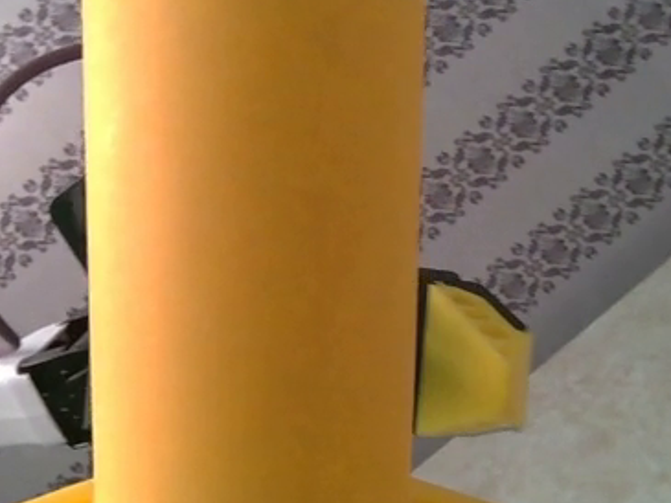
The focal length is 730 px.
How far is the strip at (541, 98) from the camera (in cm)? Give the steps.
Physical size ≈ 6.4 cm
Endpoints: (526, 80), (565, 127)
Size in the image = √((565 - 526)² + (127 - 80)²) = 61 px
Distance from the camera = focal length × physical size / size in the image = 730 × 6.4 / 61 = 76.6 cm
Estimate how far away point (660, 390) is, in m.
0.60
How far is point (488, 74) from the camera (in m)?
0.75
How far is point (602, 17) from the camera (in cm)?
73.8
